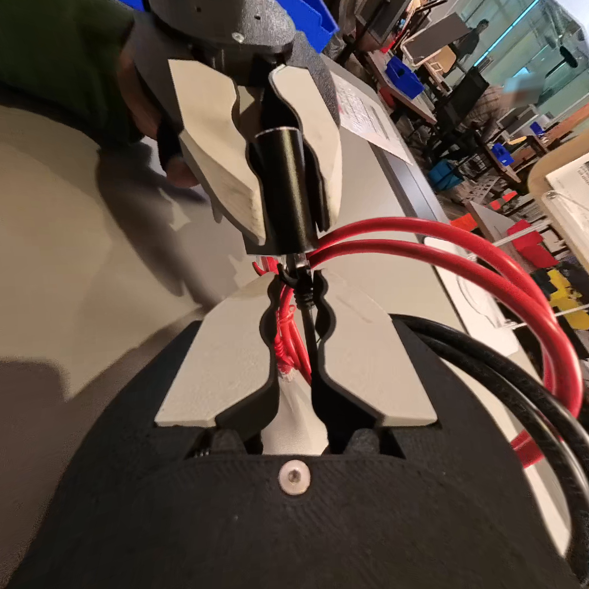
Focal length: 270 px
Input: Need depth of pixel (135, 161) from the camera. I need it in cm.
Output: ~22.4cm
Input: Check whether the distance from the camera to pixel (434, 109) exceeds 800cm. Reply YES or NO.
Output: NO
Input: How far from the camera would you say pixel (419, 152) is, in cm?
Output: ~393.2cm
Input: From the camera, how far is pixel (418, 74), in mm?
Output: ~4060mm
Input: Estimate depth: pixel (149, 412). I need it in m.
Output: ~0.066m
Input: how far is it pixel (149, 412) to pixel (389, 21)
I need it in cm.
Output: ~228.6cm
